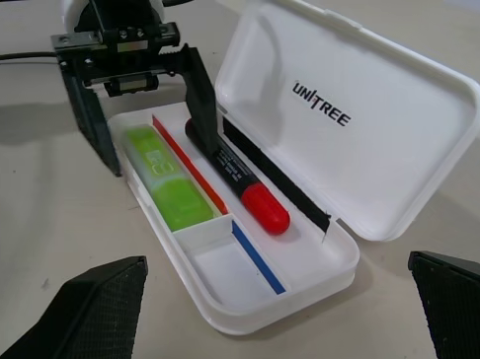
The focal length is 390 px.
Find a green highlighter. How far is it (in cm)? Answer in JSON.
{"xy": [182, 206], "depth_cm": 22.4}
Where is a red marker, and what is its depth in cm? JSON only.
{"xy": [259, 201], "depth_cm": 22.5}
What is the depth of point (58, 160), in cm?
28.1
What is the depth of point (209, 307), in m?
0.177
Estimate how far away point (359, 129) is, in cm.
22.0
